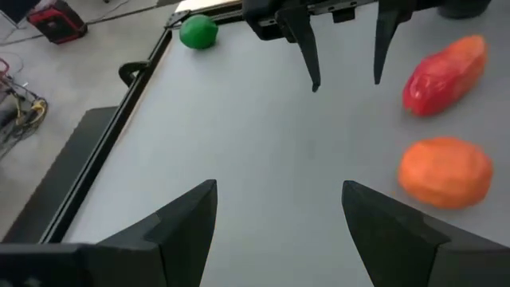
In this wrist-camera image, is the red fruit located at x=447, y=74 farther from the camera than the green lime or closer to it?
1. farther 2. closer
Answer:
2
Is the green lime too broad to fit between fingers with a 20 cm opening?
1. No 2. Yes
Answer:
1
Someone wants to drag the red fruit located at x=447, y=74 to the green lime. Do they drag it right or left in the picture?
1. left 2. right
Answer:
1
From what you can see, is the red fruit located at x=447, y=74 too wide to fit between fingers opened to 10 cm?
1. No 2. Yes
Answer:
1
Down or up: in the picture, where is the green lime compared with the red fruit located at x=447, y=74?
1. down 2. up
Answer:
2
